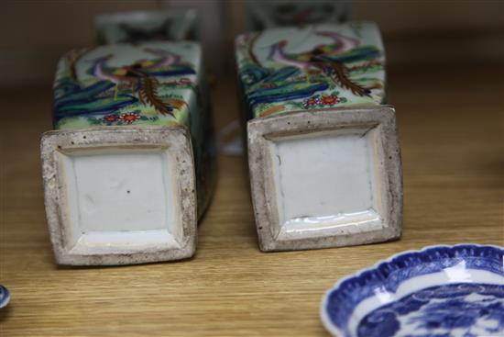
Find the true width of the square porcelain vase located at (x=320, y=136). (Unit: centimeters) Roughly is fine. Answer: 8
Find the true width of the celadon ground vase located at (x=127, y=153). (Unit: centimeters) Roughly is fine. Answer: 9
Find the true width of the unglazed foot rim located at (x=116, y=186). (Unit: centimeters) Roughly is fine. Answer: 8
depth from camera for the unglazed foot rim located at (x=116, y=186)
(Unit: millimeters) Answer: 860
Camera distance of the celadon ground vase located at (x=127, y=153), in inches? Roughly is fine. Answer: 34
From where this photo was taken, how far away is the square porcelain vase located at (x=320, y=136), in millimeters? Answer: 858
